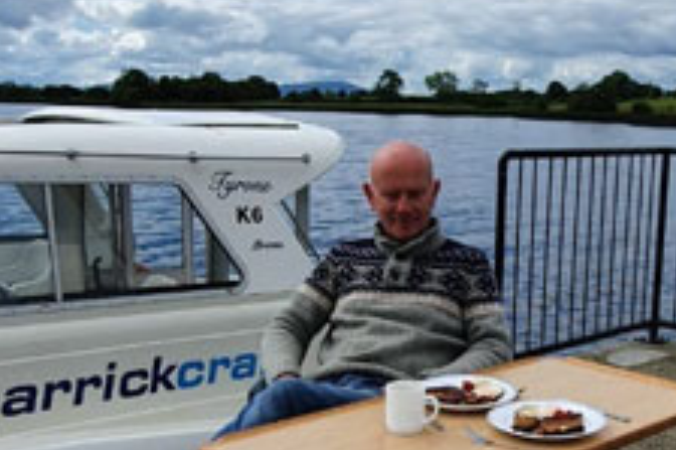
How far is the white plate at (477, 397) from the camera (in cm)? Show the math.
Endpoints: (424, 391), (518, 391)
Real size: about 26.4 cm
Apparent size = 518 - 424 = 94 px
Focal length: about 940 px
Distance = focal length * real size / apparent size = 940 * 26.4 / 94 = 264.0 cm
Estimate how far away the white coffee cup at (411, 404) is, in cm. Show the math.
Endpoints: (383, 409), (439, 408)
Real size: about 14.0 cm
Apparent size = sqrt((439 - 383)^2 + (409 - 408)^2) = 56 px
Distance = focal length * real size / apparent size = 940 * 14.0 / 56 = 235.0 cm
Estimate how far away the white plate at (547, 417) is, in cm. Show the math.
Endpoints: (487, 421), (607, 421)
Real size: about 31.0 cm
Apparent size = 607 - 487 = 120 px
Distance = focal length * real size / apparent size = 940 * 31.0 / 120 = 242.8 cm
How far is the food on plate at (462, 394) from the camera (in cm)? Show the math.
Endpoints: (427, 392), (507, 390)
Real size: about 21.9 cm
Apparent size = sqrt((507 - 427)^2 + (392 - 390)^2) = 80 px
Distance = focal length * real size / apparent size = 940 * 21.9 / 80 = 257.3 cm
